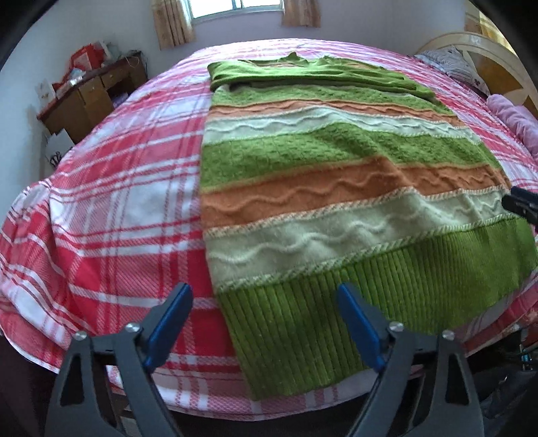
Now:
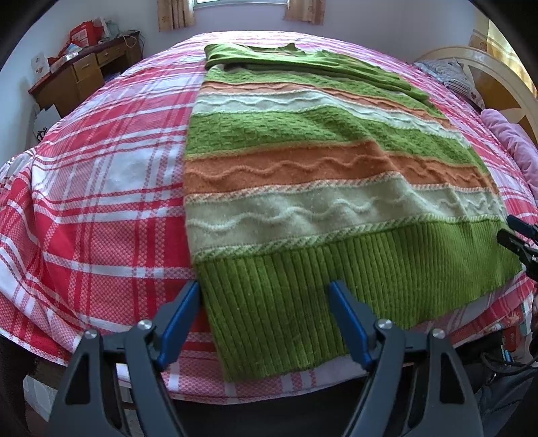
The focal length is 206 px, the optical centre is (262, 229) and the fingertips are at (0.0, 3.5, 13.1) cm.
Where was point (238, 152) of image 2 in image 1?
[252, 181]
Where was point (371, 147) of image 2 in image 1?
[383, 163]
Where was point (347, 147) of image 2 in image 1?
[359, 166]
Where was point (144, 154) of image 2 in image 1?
[159, 187]
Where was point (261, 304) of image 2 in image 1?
[282, 329]
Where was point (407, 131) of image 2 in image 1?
[417, 138]
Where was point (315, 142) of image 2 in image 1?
[327, 164]
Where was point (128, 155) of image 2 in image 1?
[144, 188]
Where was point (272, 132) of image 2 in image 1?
[283, 158]
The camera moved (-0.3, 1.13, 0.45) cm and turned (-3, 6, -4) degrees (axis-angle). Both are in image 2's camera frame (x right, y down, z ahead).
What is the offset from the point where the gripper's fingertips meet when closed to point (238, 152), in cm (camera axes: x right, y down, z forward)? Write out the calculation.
Same point in image 1: (252, 181)
Lens distortion: too large to triangulate
Depth by eye ≈ 13.6 cm
Right of the camera ≈ -1.7 cm
Down from the camera ≈ -5.3 cm
Offset = (right, down, depth) − fingertips = (-1.7, -5.3, 13.6) − (0.0, 3.5, 13.1) = (-1.7, -8.8, 0.5) cm
If I closed now, would that point be between the fingertips? no
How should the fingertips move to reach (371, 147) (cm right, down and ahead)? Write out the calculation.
Same point in image 1: (383, 163)
Lens distortion: too large to triangulate
Depth by eye ≈ 13.7 cm
Right of the camera ≈ 8.6 cm
Down from the camera ≈ -6.5 cm
Offset = (right, down, depth) − fingertips = (8.6, -6.5, 13.7) − (0.0, 3.5, 13.1) = (8.6, -10.0, 0.6) cm
If I closed now, would that point be between the fingertips? no
